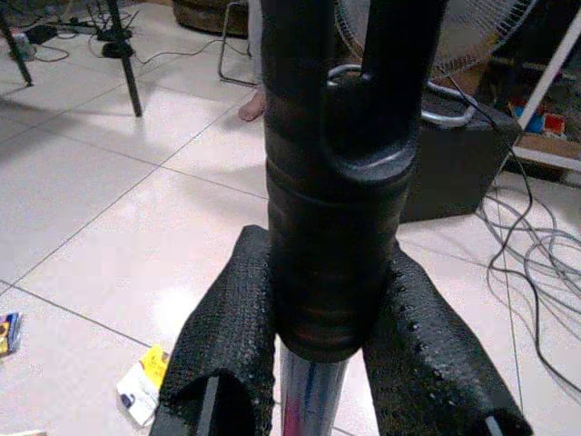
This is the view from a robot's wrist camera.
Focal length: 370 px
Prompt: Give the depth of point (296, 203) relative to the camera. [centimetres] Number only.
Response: 6.1

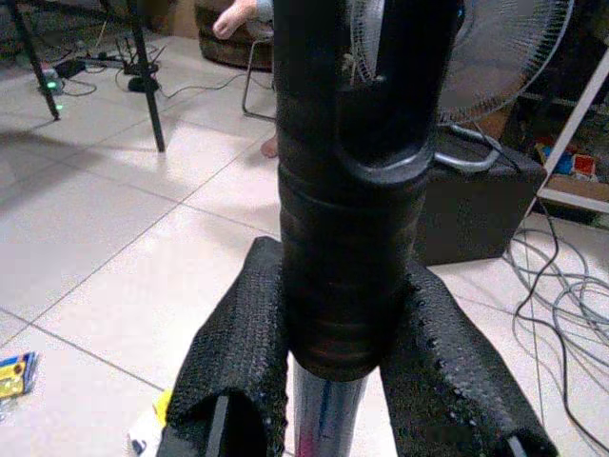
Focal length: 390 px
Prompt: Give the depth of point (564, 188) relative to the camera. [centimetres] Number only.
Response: 125.7

